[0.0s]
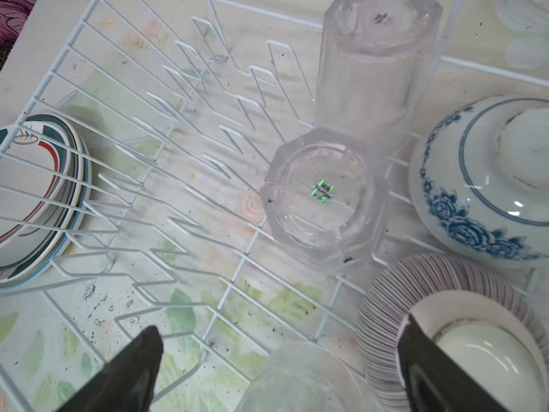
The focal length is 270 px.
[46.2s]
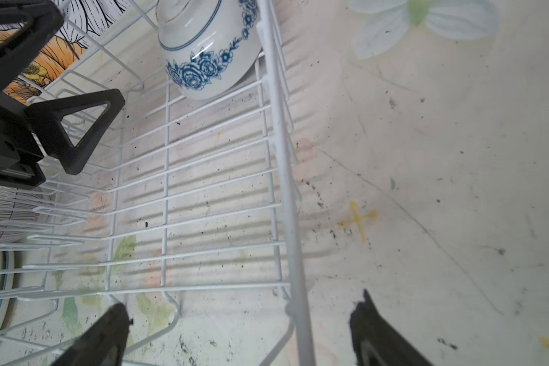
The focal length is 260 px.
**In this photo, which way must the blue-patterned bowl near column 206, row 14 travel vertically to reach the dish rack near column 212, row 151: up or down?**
Down.

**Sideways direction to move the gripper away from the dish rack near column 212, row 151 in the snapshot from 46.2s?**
Right.

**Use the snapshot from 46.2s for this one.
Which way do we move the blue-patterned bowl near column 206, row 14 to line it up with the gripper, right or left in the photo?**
Right.

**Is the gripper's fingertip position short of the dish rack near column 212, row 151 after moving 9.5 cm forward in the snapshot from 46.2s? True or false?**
True.

